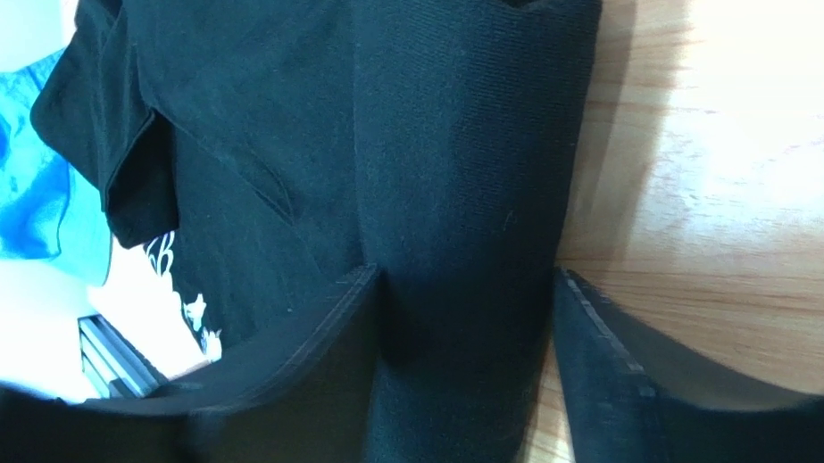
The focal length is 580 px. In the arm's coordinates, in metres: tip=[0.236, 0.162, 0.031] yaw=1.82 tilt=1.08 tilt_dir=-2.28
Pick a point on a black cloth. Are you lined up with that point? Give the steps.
Black cloth: at (369, 82)
Spot straight below the gripper: (468, 281)
Offset right in the picture ≈ -0.008 m
Offset up in the picture ≈ 0.050 m
Picture right, in the arm's axes = (cos(yaw), sin(yaw)) = (cos(1.82), sin(1.82)) = (-0.247, 0.969)
Picture up, in the arm's axes = (-sin(yaw), cos(yaw)) = (-0.969, -0.247)
Move = offset right * picture right + offset up * picture up = -0.008 * (-0.247, 0.969) + 0.050 * (-0.969, -0.247) = (-0.046, -0.020) m
Target = tip + move = (0.236, 0.162) + (-0.046, -0.020) = (0.190, 0.142) m
Distance to move = sqrt((-0.046)^2 + (-0.020)^2) = 0.050 m
Lined up (within 0.02 m)? 0.050 >= 0.02, so no
